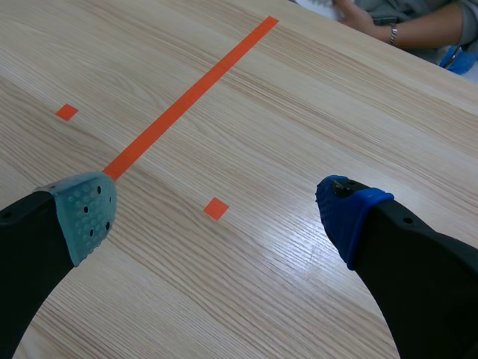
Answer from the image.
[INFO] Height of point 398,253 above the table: 0.215 m
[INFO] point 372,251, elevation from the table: 0.203 m
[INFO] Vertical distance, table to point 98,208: 0.188 m
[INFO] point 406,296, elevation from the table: 0.212 m
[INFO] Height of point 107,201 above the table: 0.185 m
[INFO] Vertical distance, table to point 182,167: 0.000 m
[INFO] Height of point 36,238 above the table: 0.206 m
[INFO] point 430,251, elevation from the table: 0.226 m
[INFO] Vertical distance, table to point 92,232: 0.185 m
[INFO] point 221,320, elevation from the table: 0.000 m
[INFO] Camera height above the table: 0.290 m
